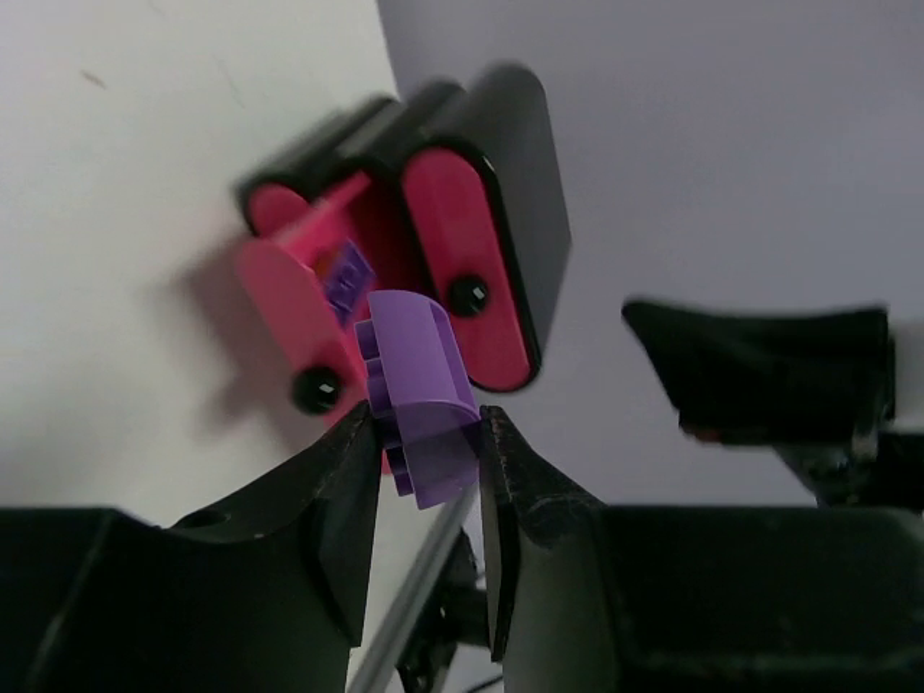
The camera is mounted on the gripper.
Assuming grippers parked at each side edge of the image and the closer one picks things up, will the left gripper pick up the black knob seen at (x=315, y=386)?
yes
Hit the black knob sideways toward the farthest side edge of the frame. Which way is that, right or left?
right
